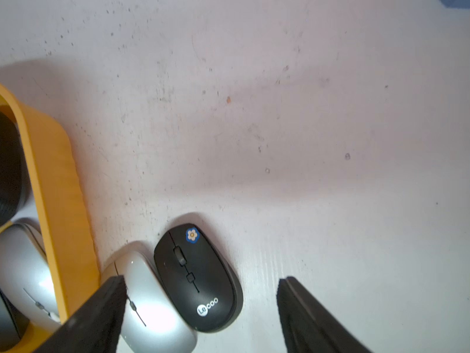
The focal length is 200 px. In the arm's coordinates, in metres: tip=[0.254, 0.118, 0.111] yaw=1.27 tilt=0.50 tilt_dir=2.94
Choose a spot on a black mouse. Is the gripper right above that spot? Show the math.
Black mouse: at (198, 277)
Where the gripper would land: (213, 232)
Error right in the image ≈ -0.013 m
Error up in the image ≈ -0.030 m
Image right, in the arm's axes = (cos(yaw), sin(yaw)) = (cos(1.27), sin(1.27)) = (0.296, 0.955)
Image up, in the arm's axes = (-sin(yaw), cos(yaw)) = (-0.955, 0.296)
Move = error right × image right + error up × image up = -0.013 × (0.296, 0.955) + (-0.030) × (-0.955, 0.296) = (0.025, -0.021) m
New position = tip + move = (0.254, 0.118) + (0.025, -0.021) = (0.279, 0.097) m
Length of the move = √(0.025² + (-0.021)²) = 0.033 m
Lined up (within 0.02 m)? 0.033 ≥ 0.02, so no
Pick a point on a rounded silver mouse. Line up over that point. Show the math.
Rounded silver mouse: at (16, 254)
Where the gripper would land: (213, 232)
Error right in the image ≈ -0.175 m
Error up in the image ≈ -0.013 m
Image right, in the arm's axes = (cos(yaw), sin(yaw)) = (cos(1.27), sin(1.27)) = (0.296, 0.955)
Image up, in the arm's axes = (-sin(yaw), cos(yaw)) = (-0.955, 0.296)
Move = error right × image right + error up × image up = -0.175 × (0.296, 0.955) + (-0.013) × (-0.955, 0.296) = (-0.039, -0.171) m
New position = tip + move = (0.254, 0.118) + (-0.039, -0.171) = (0.215, -0.053) m
Length of the move = √((-0.039)² + (-0.171)²) = 0.175 m
Lined up before the move (within 0.02 m)? 0.175 ≥ 0.02, so no
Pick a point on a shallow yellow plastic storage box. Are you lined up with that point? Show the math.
Shallow yellow plastic storage box: at (65, 226)
Where the gripper would land: (213, 232)
Error right in the image ≈ -0.123 m
Error up in the image ≈ 0.012 m
Image right, in the arm's axes = (cos(yaw), sin(yaw)) = (cos(1.27), sin(1.27)) = (0.296, 0.955)
Image up, in the arm's axes = (-sin(yaw), cos(yaw)) = (-0.955, 0.296)
Move = error right × image right + error up × image up = -0.123 × (0.296, 0.955) + 0.012 × (-0.955, 0.296) = (-0.048, -0.114) m
New position = tip + move = (0.254, 0.118) + (-0.048, -0.114) = (0.206, 0.004) m
Length of the move = √((-0.048)² + (-0.114)²) = 0.124 m
Lined up (within 0.02 m)? 0.124 ≥ 0.02, so no
